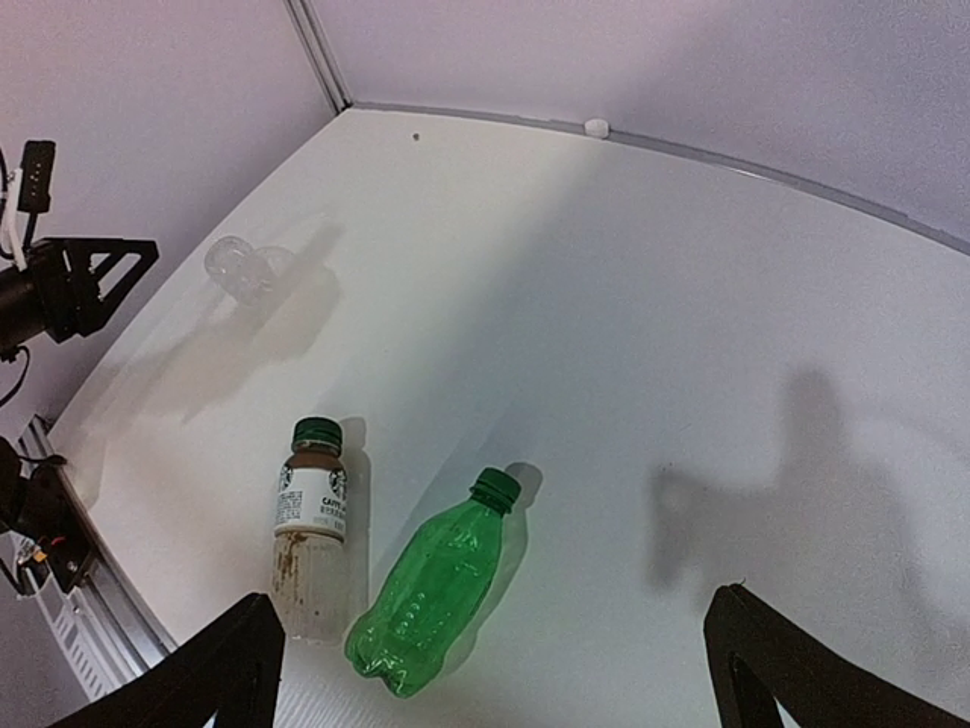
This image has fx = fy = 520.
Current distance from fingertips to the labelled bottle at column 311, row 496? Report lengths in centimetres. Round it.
From the fingertips, the distance to the labelled bottle at column 311, row 496 comes to 28 centimetres.
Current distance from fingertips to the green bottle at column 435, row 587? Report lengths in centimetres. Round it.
From the fingertips, the distance to the green bottle at column 435, row 587 comes to 22 centimetres.
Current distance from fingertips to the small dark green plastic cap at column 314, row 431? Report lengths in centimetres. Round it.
From the fingertips, the distance to the small dark green plastic cap at column 314, row 431 comes to 32 centimetres.
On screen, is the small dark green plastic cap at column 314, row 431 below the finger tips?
No.
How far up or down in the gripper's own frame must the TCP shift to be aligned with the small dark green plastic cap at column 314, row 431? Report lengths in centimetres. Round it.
For the arm to point straight at the small dark green plastic cap at column 314, row 431, its up/down shift in the gripper's own frame is 12 centimetres down.
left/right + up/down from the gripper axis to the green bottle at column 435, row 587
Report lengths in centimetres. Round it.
Aligning the claw with the green bottle at column 435, row 587 in the gripper's frame takes 3 centimetres left and 16 centimetres down.
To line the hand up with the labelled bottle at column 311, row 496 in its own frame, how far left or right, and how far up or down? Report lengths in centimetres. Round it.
To center the labelled bottle at column 311, row 496 on the tool axis, the gripper moves 12 centimetres left and 14 centimetres down.
